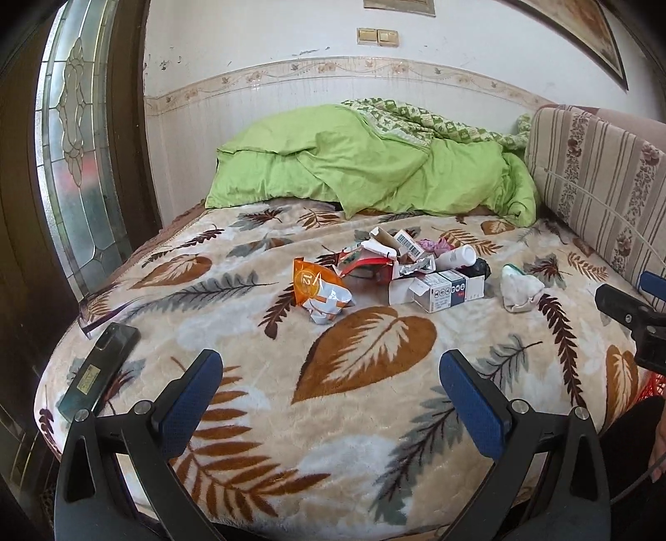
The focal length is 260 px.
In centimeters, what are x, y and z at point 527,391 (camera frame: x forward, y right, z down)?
(18.1, 19.5, 11.4)

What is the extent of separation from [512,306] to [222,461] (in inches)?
14.82

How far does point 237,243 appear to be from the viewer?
1.720ft

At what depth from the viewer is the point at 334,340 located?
0.879 ft

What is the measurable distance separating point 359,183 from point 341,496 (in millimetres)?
648

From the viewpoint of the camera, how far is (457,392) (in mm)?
88

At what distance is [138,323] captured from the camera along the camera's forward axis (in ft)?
0.910

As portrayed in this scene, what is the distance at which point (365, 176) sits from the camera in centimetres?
63.6

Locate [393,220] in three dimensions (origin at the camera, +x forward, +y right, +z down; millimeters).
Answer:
(638, 158, -147)

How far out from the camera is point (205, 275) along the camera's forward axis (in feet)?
1.286

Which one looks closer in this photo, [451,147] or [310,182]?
[310,182]

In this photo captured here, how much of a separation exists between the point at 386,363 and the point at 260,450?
0.140 meters

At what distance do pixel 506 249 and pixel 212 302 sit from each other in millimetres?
568

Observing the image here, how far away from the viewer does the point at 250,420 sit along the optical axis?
18.4 cm

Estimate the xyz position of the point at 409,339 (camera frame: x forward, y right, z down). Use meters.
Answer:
(0.265, 0.084, 0.068)

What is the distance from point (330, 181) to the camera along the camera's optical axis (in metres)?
0.629

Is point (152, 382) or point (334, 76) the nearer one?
point (152, 382)

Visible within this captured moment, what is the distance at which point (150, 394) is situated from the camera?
0.623ft

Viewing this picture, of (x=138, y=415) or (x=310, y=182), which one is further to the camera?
(x=310, y=182)

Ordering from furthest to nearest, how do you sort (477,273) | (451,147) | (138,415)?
(451,147) > (477,273) > (138,415)

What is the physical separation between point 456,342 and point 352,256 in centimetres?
16.6

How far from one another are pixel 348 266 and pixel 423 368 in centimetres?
15.4

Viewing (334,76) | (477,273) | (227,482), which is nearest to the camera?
(227,482)
